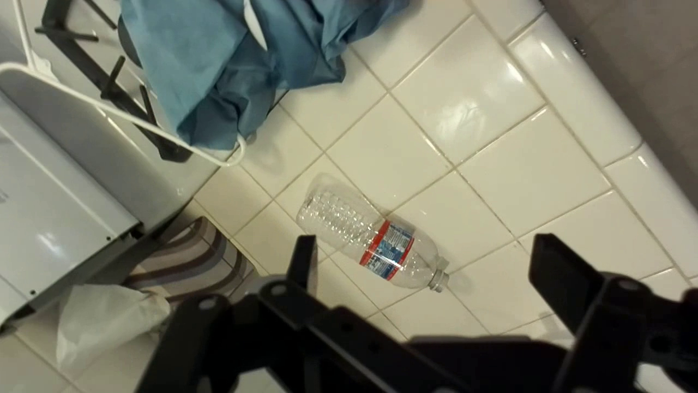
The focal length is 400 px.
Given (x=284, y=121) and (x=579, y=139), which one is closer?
(x=579, y=139)

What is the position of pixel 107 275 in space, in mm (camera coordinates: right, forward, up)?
(-328, 536, -102)

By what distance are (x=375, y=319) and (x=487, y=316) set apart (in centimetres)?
15.8

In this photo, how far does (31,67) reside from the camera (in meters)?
0.479

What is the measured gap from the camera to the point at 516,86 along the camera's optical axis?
385 mm

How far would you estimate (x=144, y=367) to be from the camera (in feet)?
1.788

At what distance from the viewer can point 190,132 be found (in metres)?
0.431

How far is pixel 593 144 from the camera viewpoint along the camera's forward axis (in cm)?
38.7

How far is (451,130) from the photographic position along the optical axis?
0.426m

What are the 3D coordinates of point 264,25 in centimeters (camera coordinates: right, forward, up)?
(-7.9, 36.4, 15.8)

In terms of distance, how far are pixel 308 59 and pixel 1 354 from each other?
1.576 ft

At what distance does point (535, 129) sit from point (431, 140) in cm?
10.3

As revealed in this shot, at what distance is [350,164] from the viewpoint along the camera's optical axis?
485mm

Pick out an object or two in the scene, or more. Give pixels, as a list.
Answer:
- water bottle (384,248)

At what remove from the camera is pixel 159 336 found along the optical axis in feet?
1.836

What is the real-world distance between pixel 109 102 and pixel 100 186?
11.3 centimetres

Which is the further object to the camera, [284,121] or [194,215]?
[194,215]

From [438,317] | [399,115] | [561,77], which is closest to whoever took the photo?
[561,77]
